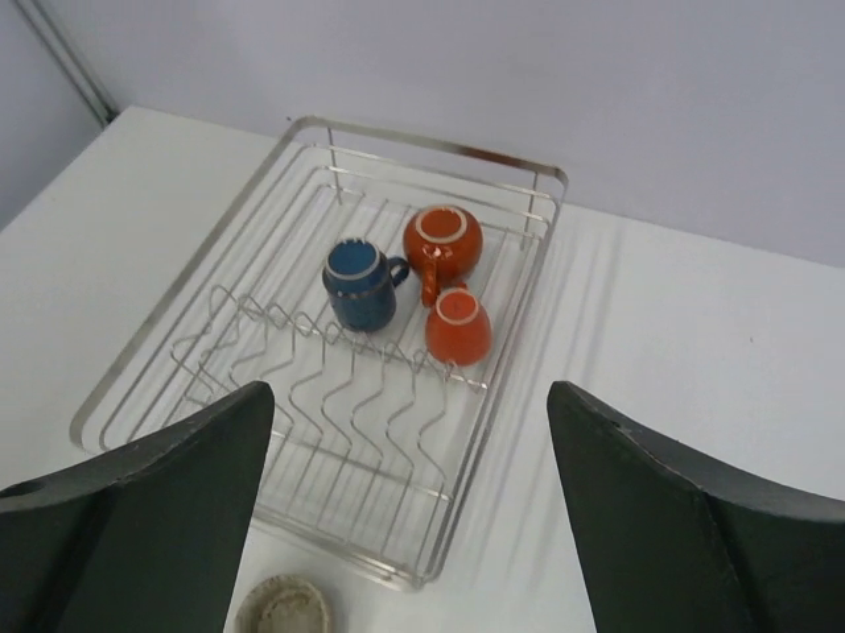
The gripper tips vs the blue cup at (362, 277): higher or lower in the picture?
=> lower
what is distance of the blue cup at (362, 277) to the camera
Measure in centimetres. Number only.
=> 45.9
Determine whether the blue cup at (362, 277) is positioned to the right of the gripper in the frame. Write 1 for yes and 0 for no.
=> 0
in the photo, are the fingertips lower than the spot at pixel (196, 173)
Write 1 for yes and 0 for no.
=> 1
